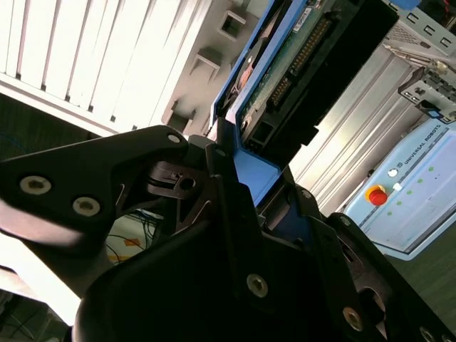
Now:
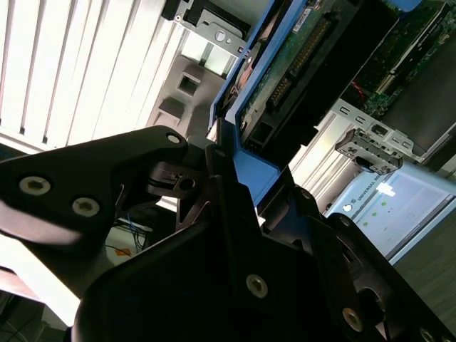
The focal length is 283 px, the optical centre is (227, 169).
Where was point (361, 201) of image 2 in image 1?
[408, 166]
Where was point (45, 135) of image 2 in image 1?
[67, 94]
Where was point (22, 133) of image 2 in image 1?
[43, 90]
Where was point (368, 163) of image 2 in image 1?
[435, 108]
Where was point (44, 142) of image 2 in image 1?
[67, 100]
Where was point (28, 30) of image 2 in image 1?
out of view
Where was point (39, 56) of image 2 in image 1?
out of view
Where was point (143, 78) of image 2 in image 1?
[179, 24]
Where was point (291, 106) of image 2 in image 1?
moved
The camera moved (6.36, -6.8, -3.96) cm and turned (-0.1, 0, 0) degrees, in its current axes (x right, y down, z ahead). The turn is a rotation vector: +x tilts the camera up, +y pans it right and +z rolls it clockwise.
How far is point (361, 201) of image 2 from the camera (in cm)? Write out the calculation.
Same point in image 1: (408, 166)
Lens distortion: small
With the camera's turn undone = (408, 166) rotated by (0.1, 0, 0) degrees = (408, 166)
Disparity in x = 408 - 361 = 47 px
Pixels from centre = 408 - 227 = 181 px
Depth = (focal length * move right - pixels from centre * move ahead) / disparity = (283 * 6.36 - 181 * (-3.96)) / 47 = (1799.88 - (-716.76)) / 47 = 2516.64 / 47 = 53.5 cm
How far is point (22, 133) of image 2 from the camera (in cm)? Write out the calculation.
Same point in image 1: (43, 90)
Lens distortion: small
With the camera's turn undone = (43, 90) rotated by (0.1, 0, 0) degrees = (43, 89)
Disparity in y = 89 - 133 = -44 px
Pixels from centre = 89 - 169 = -80 px
Depth = (focal length * move down - pixels from centre * move ahead) / disparity = (283 * (-6.8) - (-80) * (-3.96)) / (-44) = (-1924.4 - 316.8) / (-44) = -2241.2 / (-44) = 50.9 cm
